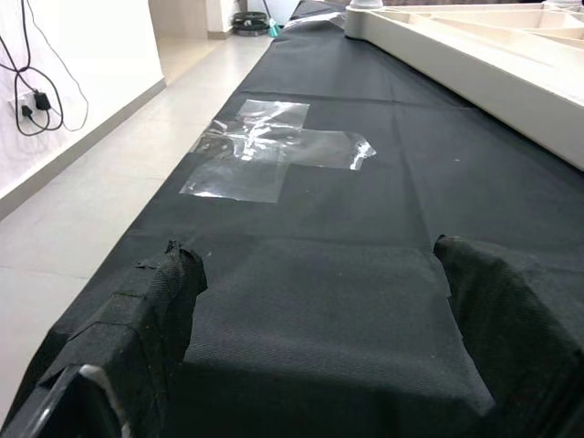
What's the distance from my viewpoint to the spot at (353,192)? 222 mm
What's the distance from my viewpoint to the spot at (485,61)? 326 mm
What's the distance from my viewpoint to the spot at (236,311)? 151 mm
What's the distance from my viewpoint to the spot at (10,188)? 1255 mm
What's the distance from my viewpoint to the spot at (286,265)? 172 mm
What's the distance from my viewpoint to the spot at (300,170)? 240 mm
